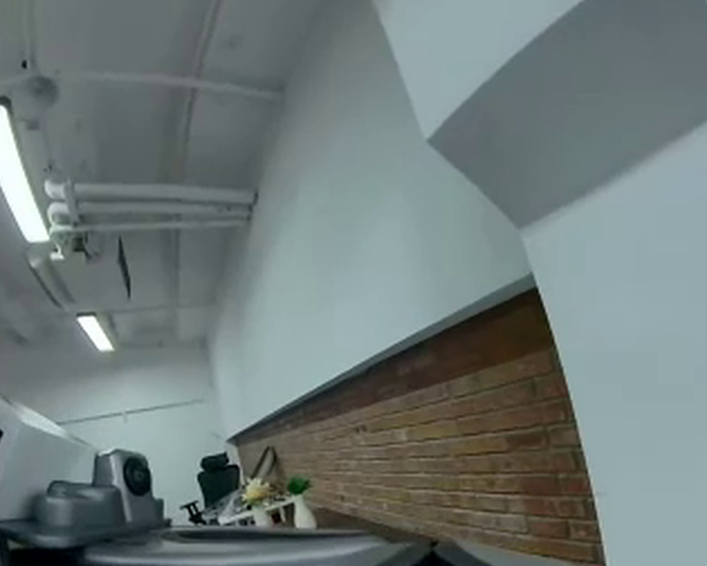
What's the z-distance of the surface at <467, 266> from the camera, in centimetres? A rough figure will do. 65 centimetres
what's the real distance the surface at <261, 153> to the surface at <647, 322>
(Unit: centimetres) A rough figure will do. 214 centimetres
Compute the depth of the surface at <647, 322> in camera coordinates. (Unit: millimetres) 310 millimetres
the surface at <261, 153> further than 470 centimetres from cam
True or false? false
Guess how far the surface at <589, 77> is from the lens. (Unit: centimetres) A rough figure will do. 32 centimetres
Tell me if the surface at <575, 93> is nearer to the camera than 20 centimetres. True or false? false
